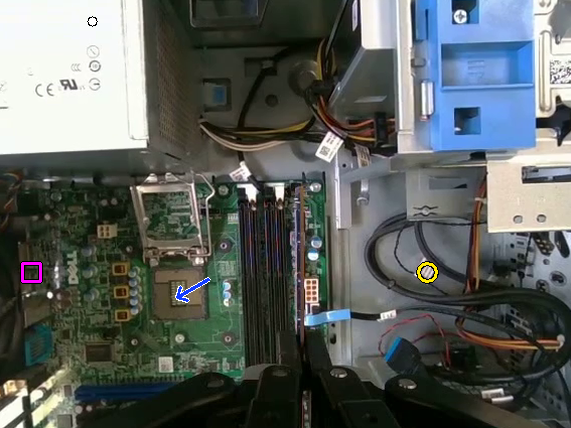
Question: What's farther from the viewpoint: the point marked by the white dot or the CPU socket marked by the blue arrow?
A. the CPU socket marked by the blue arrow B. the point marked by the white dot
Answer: A. the CPU socket marked by the blue arrow

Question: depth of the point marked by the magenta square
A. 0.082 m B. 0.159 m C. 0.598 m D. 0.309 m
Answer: D. 0.309 m

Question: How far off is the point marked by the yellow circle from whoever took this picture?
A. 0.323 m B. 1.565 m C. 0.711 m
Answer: A. 0.323 m

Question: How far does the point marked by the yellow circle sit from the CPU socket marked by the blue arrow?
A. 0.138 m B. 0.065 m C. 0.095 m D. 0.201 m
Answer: D. 0.201 m

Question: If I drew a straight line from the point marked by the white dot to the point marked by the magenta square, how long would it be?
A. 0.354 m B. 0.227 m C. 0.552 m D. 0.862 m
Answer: B. 0.227 m

